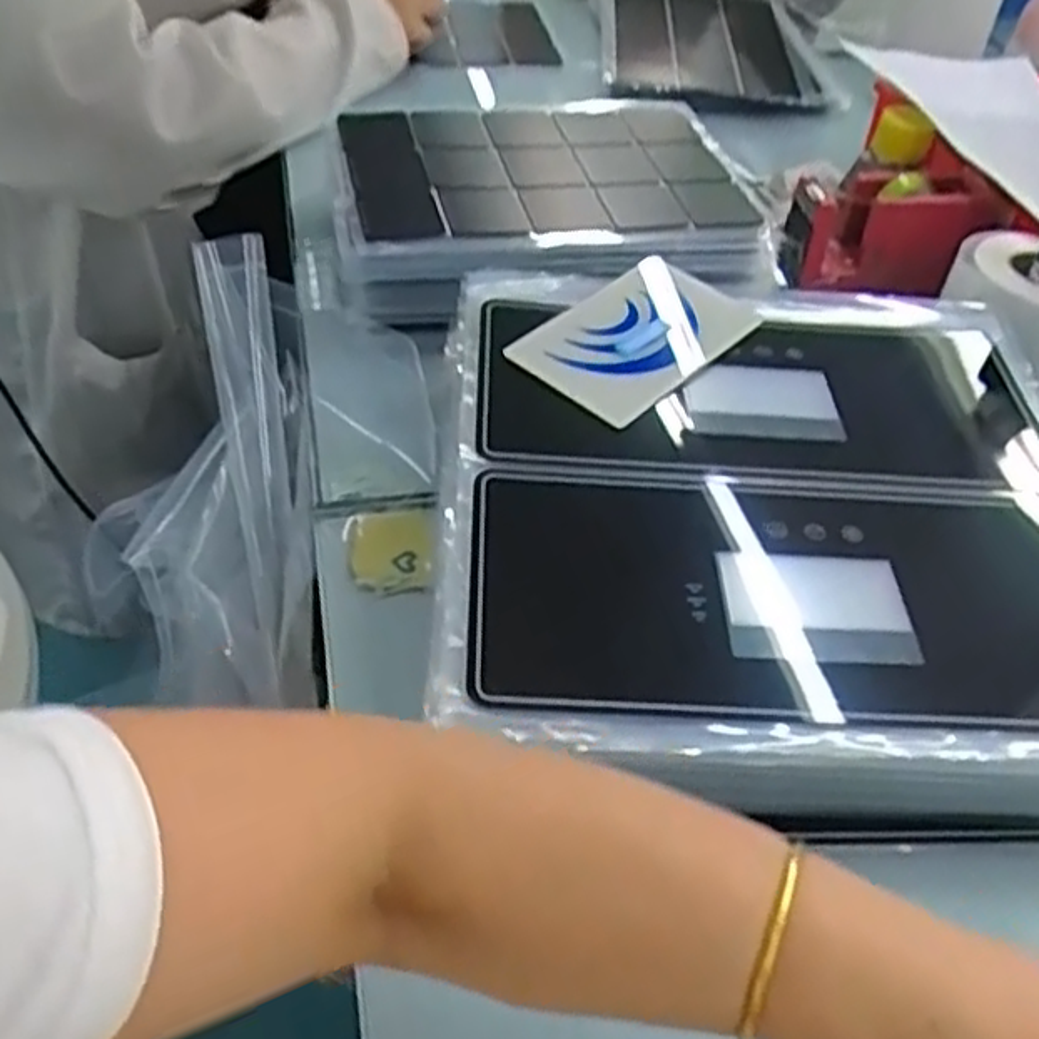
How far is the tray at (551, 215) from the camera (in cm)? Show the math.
Edge pixels: (337, 232), (765, 212)
Physical size ≈ 28.4 cm
Apparent size = sqrt((765 - 337)^2 + (232 - 212)^2) = 428 px
Focal length ≈ 1010 px
Depth = focal length * physical size / apparent size = 1010 * 28.4 / 428 = 67.0 cm
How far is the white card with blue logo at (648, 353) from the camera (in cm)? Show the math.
Edge pixels: (503, 353), (762, 319)
Physical size ≈ 14.0 cm
Apparent size = sqrt((762 - 503)^2 + (353 - 319)^2) = 261 px
Depth = focal length * physical size / apparent size = 1010 * 14.0 / 261 = 54.2 cm
